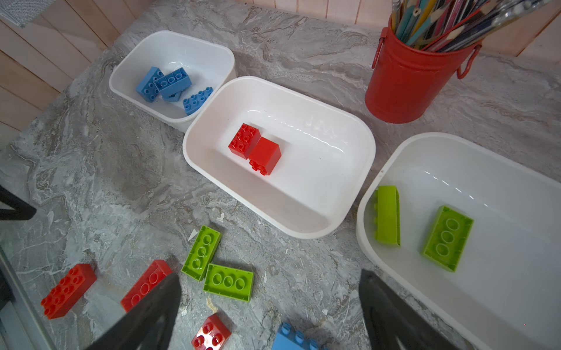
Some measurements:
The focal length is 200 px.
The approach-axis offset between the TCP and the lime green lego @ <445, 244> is 11 centimetres.
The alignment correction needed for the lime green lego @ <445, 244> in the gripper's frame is 20 centimetres to the right and 9 centimetres down.
